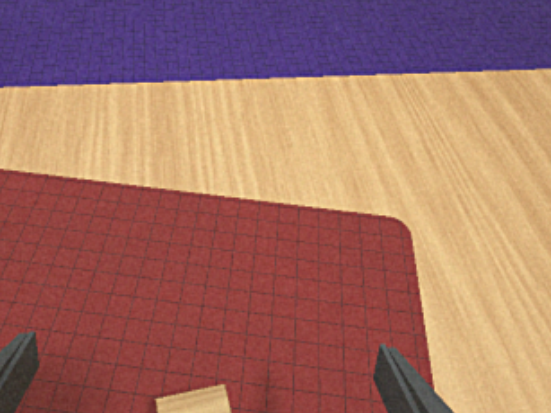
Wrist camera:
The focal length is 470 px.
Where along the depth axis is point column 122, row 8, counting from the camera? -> Somewhere near 194.9 centimeters.
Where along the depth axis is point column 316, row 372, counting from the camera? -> Somewhere near 25.4 centimeters.
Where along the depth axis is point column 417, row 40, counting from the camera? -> Somewhere near 202.8 centimeters.
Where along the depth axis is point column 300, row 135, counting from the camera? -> Somewhere near 37.3 centimeters.
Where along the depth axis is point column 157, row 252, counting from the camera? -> Somewhere near 28.6 centimeters.
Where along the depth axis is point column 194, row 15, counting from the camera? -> Somewhere near 197.2 centimeters.
